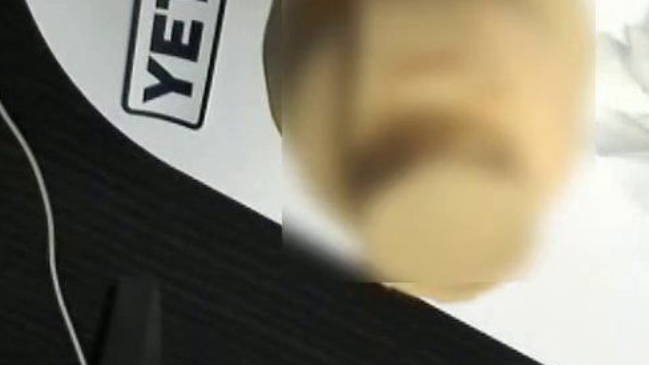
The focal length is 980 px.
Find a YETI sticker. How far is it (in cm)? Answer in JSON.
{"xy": [181, 21], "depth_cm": 46.6}
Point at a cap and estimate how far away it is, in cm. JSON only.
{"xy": [450, 228], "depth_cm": 21.3}
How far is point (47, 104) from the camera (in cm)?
127.5
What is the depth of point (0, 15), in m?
1.214
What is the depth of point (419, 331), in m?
1.415
